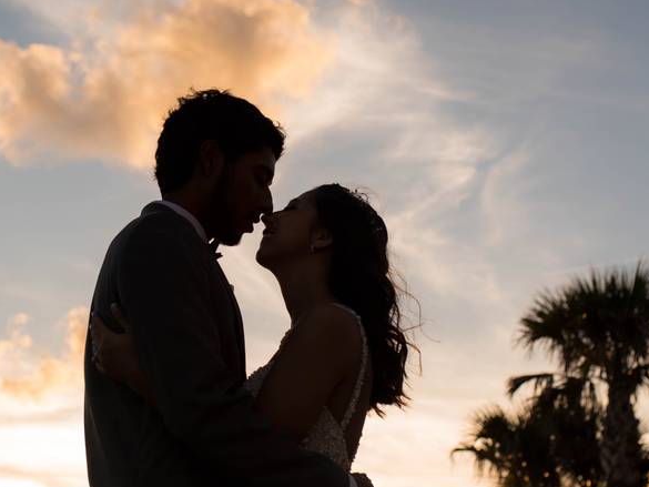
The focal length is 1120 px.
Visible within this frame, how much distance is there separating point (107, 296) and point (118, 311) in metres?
0.14

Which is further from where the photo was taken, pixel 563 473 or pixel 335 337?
pixel 563 473

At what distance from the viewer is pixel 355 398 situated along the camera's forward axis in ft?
12.4

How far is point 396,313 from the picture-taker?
13.9 ft

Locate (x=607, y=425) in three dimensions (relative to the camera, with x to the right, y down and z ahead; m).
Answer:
(6.22, 4.00, 24.58)

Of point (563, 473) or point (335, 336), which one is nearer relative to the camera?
point (335, 336)

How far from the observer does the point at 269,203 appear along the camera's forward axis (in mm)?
3817

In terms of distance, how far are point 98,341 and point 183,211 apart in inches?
20.0

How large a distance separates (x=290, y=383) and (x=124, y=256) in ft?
2.20

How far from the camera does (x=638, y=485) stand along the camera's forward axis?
94.6ft

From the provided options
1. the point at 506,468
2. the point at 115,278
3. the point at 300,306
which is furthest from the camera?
the point at 506,468

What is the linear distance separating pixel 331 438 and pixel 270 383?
1.04 ft

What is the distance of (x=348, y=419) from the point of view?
3760 millimetres

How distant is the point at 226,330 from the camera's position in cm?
335

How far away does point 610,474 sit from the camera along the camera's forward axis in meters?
24.3

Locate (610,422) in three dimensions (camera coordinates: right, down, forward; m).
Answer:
(6.30, 3.93, 24.58)

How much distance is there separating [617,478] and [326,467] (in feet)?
73.2

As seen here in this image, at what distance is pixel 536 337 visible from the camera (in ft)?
83.5

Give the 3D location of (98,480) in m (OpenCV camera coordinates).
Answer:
(-0.67, 0.70, 3.31)

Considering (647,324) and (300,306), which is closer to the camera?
(300,306)

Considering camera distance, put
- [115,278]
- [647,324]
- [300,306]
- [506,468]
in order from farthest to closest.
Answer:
[506,468] → [647,324] → [300,306] → [115,278]

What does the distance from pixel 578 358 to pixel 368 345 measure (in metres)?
22.0

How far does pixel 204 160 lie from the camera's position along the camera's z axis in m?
3.70
